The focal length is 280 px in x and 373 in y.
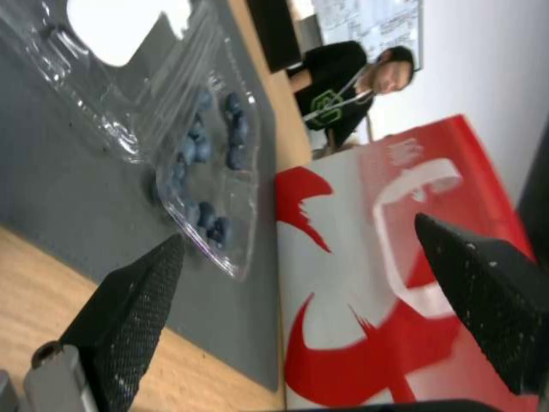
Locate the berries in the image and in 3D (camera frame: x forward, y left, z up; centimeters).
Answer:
(203, 150), at (25.2, 6.0, 4.0)

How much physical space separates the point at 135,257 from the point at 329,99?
6.114 ft

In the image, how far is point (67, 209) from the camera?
141 millimetres

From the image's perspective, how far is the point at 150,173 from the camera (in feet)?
0.658

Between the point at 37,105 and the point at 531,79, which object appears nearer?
the point at 37,105

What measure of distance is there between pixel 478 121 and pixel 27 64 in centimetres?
365.1

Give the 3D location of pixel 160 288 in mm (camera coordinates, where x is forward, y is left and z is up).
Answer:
(96, 37, -20)

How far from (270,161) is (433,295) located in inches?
11.43

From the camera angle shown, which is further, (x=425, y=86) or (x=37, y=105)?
(x=425, y=86)

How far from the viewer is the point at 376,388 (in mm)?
304

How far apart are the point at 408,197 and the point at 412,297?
10.9 centimetres

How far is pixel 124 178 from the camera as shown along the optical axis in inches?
7.04

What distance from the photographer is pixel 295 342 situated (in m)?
0.358

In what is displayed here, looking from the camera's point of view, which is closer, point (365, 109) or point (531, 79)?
point (365, 109)

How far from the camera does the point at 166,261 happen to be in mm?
101

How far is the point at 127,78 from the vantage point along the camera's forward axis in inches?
7.73

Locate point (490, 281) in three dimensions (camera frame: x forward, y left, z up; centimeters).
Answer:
(7.8, -6.3, -1.5)

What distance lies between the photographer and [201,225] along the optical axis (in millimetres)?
229
